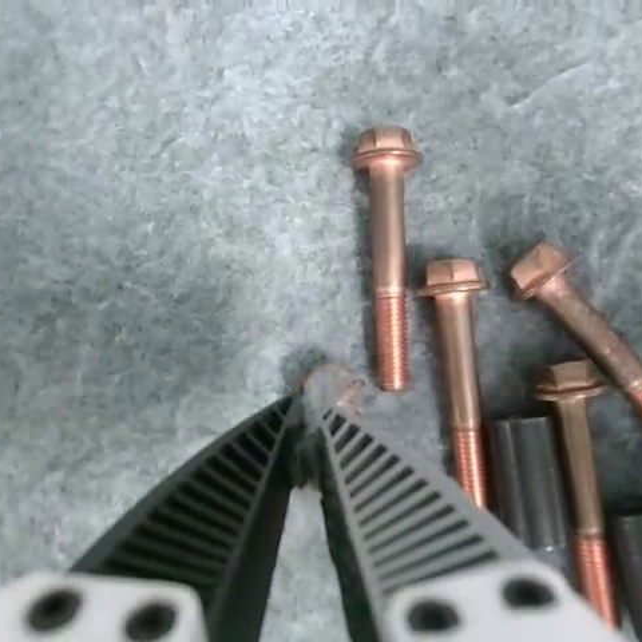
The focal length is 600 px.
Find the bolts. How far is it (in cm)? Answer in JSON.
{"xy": [387, 240], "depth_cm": 17.1}
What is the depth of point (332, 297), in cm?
17.7
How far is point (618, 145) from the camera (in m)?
0.176
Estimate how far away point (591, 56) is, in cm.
18.0
